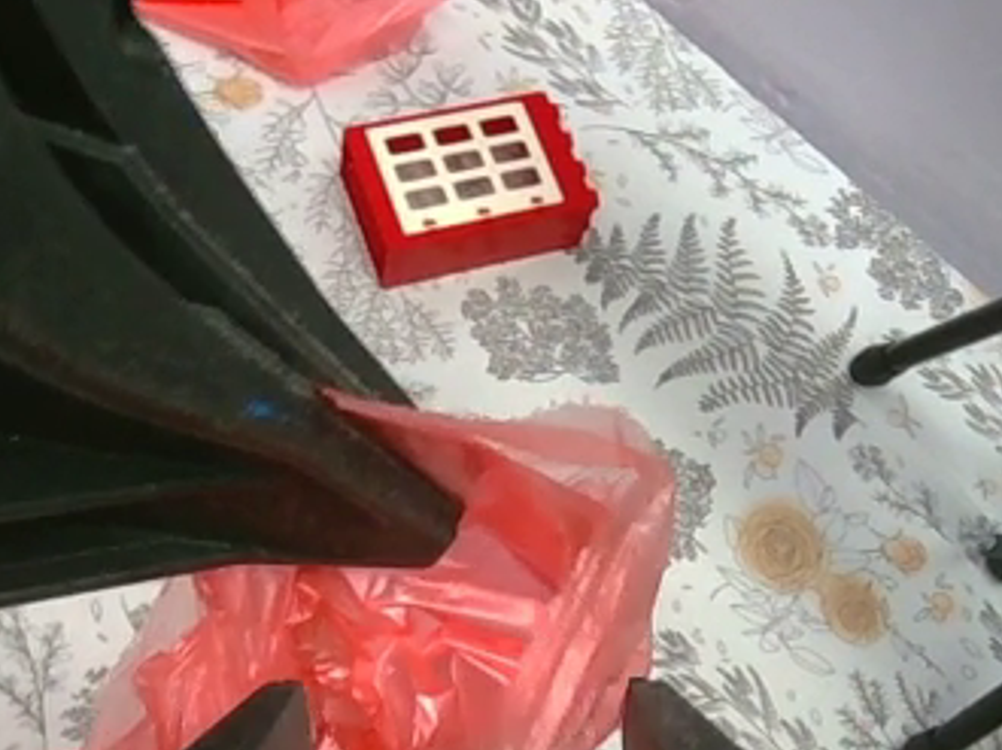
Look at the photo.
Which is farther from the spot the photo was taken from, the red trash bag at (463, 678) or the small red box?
The small red box
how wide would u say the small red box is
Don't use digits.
Seven centimetres
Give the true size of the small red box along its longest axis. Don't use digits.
Ten centimetres
